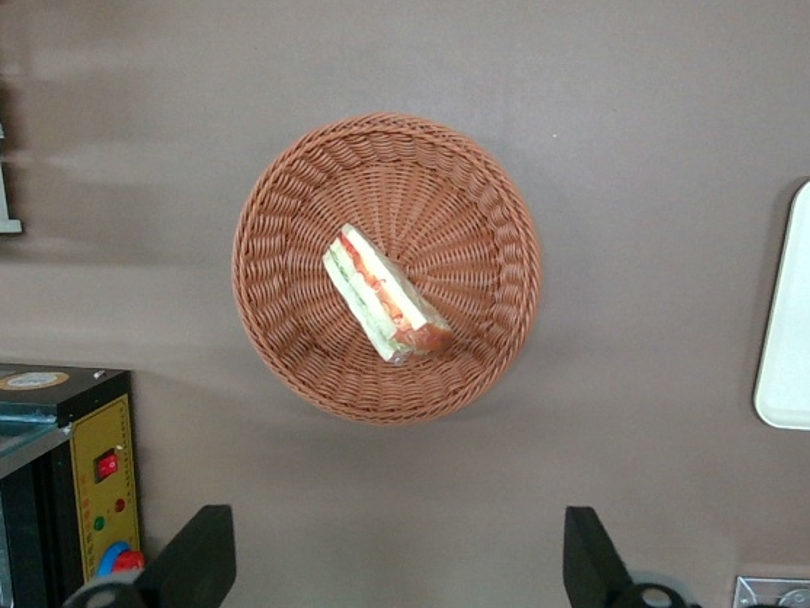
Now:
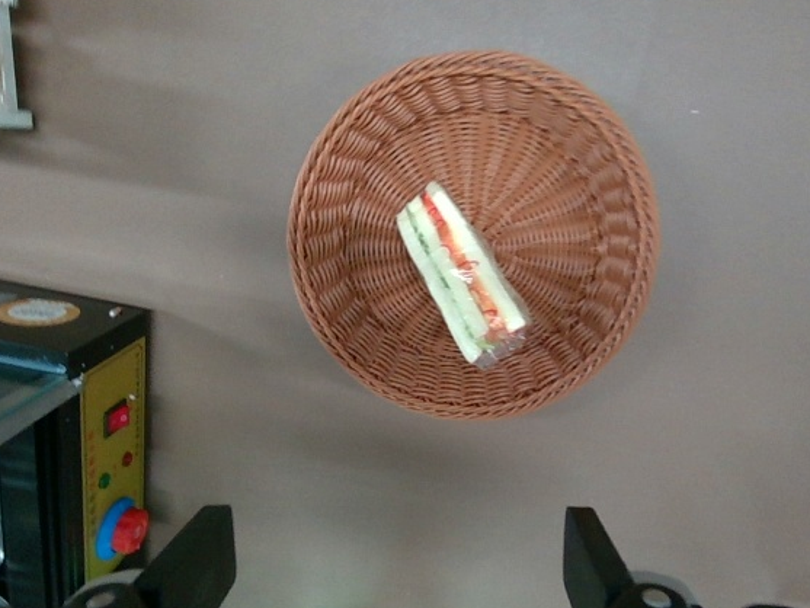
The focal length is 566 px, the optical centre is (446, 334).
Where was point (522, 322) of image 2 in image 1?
[424, 320]
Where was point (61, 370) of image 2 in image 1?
[52, 419]
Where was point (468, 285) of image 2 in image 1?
[379, 299]
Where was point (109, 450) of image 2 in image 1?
[102, 494]
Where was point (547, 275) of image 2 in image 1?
[459, 288]
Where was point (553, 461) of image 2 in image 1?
[501, 457]
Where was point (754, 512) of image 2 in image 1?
[695, 479]
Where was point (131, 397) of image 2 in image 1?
[119, 448]
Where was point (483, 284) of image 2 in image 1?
[390, 295]
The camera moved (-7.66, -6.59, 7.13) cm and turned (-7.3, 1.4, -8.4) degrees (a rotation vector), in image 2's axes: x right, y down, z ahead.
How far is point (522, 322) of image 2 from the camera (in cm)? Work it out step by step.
In image 1: (424, 320)
Lens distortion: small
With the camera's turn undone = (424, 320) rotated by (7.3, -1.4, 8.4) degrees = (417, 243)
Parallax in x = 417 - 522 = -105 px
Pixels from centre = 417 - 446 = -29 px
Depth = (focal length · move right - pixels from centre · move ahead) / parallax = (566 · (-7.66) - (-29) · 7.13) / (-105) = (-4335.56 - (-206.77)) / (-105) = -4128.79 / (-105) = 39.3 cm
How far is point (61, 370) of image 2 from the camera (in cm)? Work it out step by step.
In image 1: (52, 419)
Lens distortion: small
With the camera's turn undone = (52, 419) rotated by (7.3, -1.4, 8.4) degrees = (30, 287)
Parallax in y = 287 - 370 = -83 px
Pixels from centre = 287 - 334 = -47 px
Depth = (focal length · move down - pixels from centre · move ahead) / parallax = (566 · (-6.59) - (-47) · 7.13) / (-83) = (-3729.94 - (-335.11)) / (-83) = -3394.83 / (-83) = 40.9 cm
